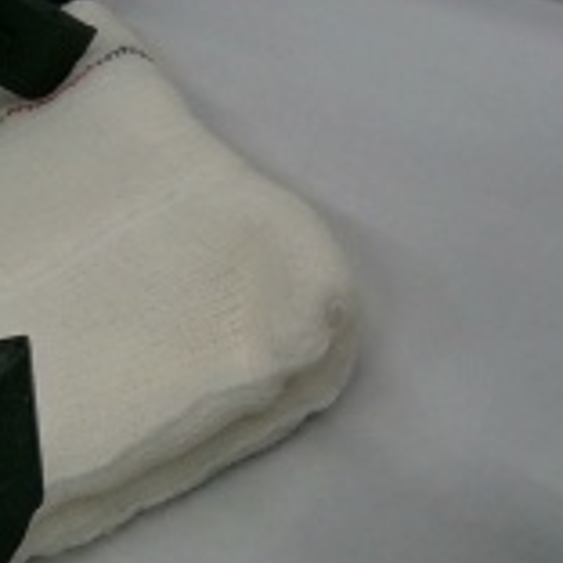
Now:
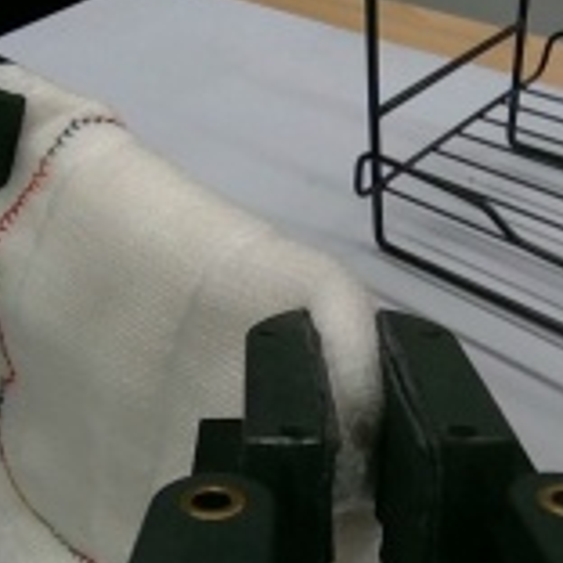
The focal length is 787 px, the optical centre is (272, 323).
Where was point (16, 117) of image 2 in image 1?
moved
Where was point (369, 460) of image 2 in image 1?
moved
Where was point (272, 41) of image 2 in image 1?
out of view
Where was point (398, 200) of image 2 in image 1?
out of view
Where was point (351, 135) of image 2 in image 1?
out of view
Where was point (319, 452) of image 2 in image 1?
on the gripper
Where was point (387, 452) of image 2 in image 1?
on the gripper
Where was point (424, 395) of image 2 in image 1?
on the gripper
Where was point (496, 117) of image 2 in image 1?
out of view
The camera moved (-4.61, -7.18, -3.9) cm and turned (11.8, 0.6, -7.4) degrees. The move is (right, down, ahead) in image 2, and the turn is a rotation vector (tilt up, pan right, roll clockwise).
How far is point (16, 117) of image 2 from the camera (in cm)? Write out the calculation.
Match in image 1: it moved, so can't triangulate
Depth ≈ 16.9 cm
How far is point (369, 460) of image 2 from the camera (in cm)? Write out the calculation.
Match in image 1: it moved, so can't triangulate
Depth ≈ 9.5 cm
